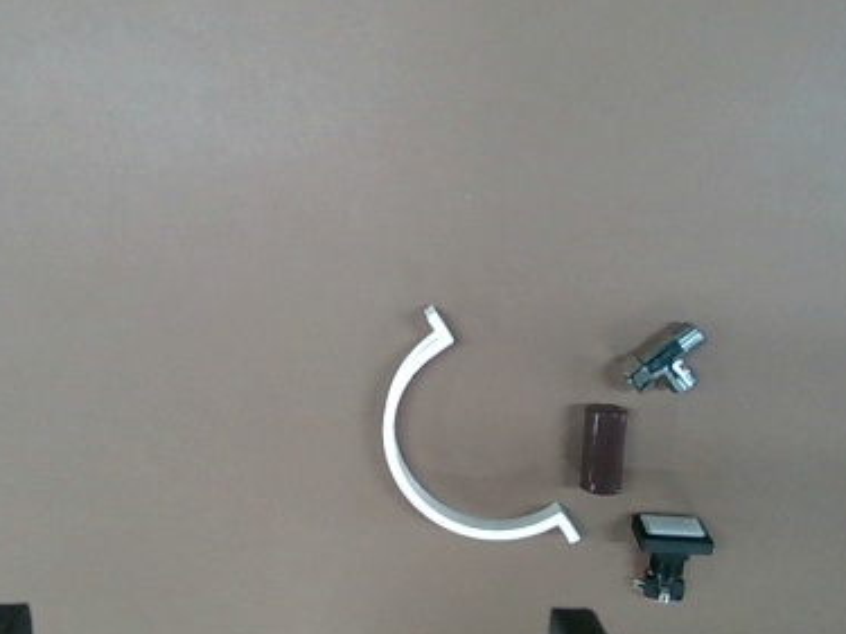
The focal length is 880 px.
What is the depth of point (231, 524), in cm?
67.8
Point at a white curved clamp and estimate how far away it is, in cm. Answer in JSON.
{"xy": [547, 520], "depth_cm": 63.3}
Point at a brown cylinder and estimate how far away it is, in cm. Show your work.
Location: (605, 420)
Endpoints: (599, 493), (606, 405)
Size in the image = √((606 − 599)² + (493 − 405)²) = 88 px
Physical size ≈ 6.3 cm
Distance = focal length × physical size / size in the image = 880 × 6.3 / 88 = 63.0 cm
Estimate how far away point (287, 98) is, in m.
0.62
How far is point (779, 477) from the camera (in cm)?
63.6
